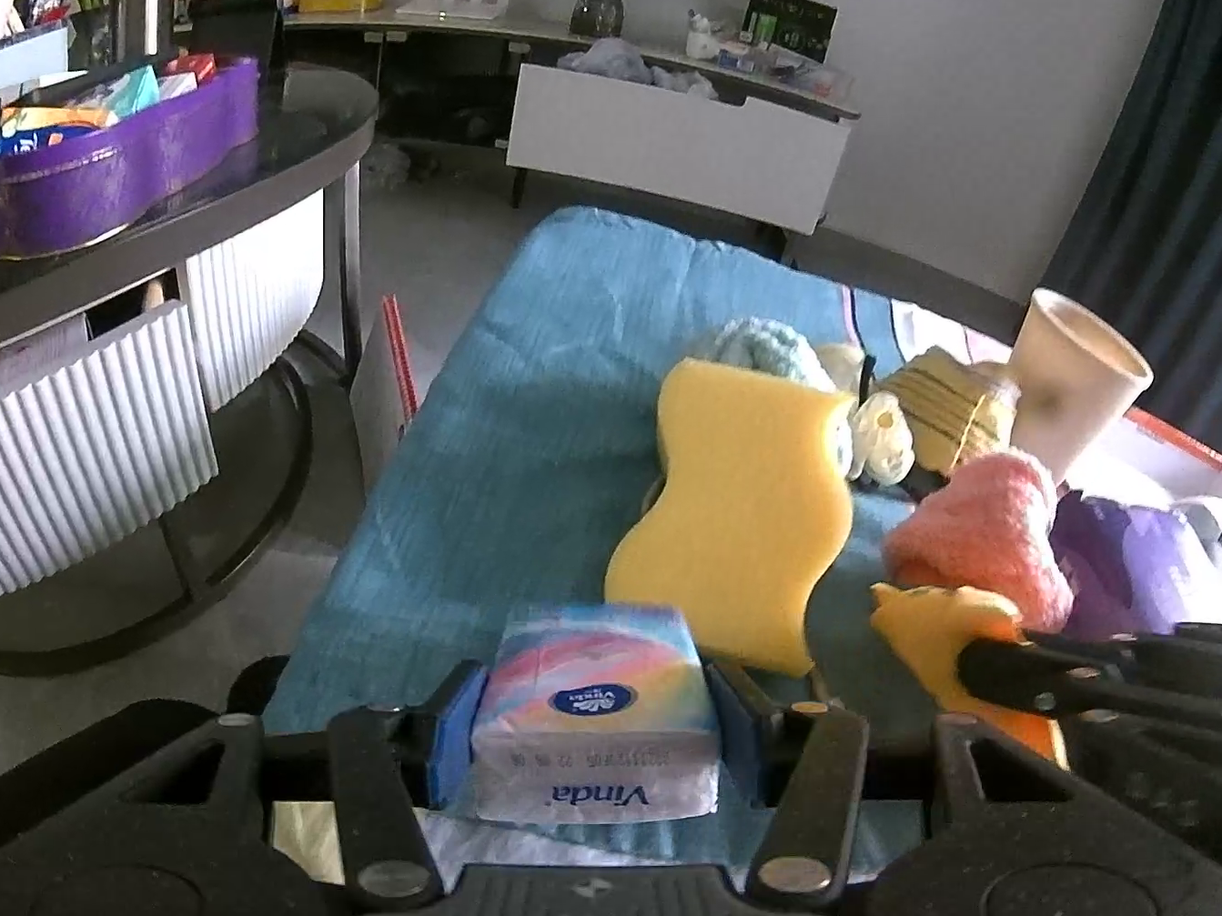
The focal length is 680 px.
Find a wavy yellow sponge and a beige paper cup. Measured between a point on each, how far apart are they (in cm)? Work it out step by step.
Wavy yellow sponge: pixel (736, 528), depth ≈ 20.4 cm
Beige paper cup: pixel (1071, 393), depth ≈ 28.6 cm
Offset across the image ≈ 21.7 cm
Depth offset = 28.6 - 20.4 = 8.2 cm
Distance = √(offset across the image² + depth offset²) = √(21.7² + 8.2²) = 23.2 cm
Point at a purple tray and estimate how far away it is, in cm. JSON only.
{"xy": [80, 162], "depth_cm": 21.2}
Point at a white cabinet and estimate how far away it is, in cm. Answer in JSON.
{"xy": [671, 136], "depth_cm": 101.8}
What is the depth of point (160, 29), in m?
0.40
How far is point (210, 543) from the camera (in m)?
0.61
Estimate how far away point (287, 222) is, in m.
0.47
